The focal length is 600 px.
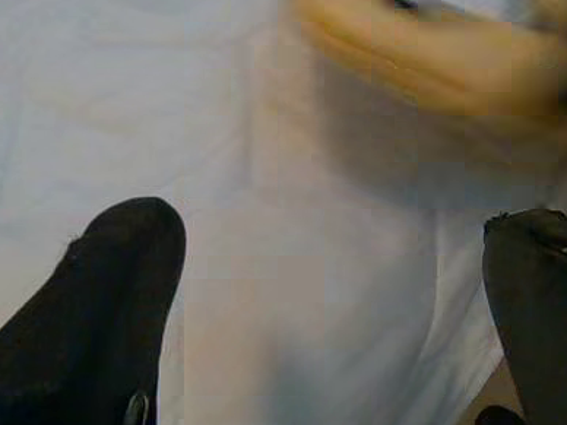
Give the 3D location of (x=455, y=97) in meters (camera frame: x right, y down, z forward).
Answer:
(0.056, -0.038, 0.195)

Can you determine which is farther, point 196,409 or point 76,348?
point 196,409

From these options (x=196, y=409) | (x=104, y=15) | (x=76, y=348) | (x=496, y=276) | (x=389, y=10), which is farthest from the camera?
(x=104, y=15)

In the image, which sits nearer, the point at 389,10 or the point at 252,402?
the point at 389,10

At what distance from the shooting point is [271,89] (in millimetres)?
318

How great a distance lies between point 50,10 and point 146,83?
87 millimetres

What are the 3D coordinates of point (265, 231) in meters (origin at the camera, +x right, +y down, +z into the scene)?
(-0.009, 0.009, 0.287)

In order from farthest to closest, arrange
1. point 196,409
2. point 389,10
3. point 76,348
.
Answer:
point 196,409, point 389,10, point 76,348

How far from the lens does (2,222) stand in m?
0.290

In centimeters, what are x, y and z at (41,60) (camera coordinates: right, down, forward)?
(-13.6, -8.6, 33.4)

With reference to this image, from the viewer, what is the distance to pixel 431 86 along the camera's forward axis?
19.7cm

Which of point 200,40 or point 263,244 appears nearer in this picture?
point 263,244

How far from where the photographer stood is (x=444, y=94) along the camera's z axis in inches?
7.72

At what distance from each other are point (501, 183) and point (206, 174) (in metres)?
0.159

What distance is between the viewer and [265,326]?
0.272 m

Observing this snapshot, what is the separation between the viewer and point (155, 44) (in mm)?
334

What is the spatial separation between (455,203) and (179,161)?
0.473ft

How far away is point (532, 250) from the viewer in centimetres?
8.7

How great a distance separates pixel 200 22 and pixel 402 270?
7.04 inches

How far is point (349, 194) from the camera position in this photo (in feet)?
0.979

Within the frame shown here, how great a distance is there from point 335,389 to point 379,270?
5.9 centimetres

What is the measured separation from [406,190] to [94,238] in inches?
9.38

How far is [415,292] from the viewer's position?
30.0 cm
